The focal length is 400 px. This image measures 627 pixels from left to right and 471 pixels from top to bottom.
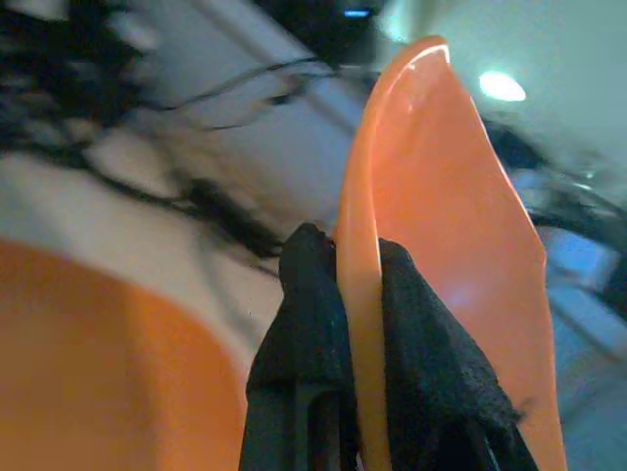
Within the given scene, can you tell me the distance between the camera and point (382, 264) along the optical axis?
7.5 centimetres

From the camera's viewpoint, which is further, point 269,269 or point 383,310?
point 269,269

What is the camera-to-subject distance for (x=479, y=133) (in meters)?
0.177

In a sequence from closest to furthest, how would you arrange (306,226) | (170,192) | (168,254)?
1. (306,226)
2. (168,254)
3. (170,192)

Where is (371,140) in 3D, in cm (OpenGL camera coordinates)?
(1.2, 2.1, -8.6)

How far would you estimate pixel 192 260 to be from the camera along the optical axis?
38.9 centimetres

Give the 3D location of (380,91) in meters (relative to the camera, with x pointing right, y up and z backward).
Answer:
(0.016, 0.036, -0.097)

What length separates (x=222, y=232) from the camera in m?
0.484

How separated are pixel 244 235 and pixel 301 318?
44.0 centimetres

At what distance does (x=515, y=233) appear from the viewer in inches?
8.43

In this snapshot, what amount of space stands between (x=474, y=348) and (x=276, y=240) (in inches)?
17.94

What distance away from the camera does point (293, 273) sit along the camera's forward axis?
0.076m

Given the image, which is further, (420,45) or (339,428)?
(420,45)

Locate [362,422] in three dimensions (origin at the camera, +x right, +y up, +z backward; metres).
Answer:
(0.008, -0.029, -0.063)

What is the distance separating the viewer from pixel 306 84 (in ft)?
1.596

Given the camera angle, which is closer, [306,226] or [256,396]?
[256,396]

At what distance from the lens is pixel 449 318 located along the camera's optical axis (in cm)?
6.6

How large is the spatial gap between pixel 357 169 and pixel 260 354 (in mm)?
41

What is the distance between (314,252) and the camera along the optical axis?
0.264 ft

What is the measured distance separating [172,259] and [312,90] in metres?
0.267

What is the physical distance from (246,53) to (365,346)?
51.1 cm

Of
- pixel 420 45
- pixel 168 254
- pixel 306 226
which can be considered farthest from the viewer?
pixel 168 254
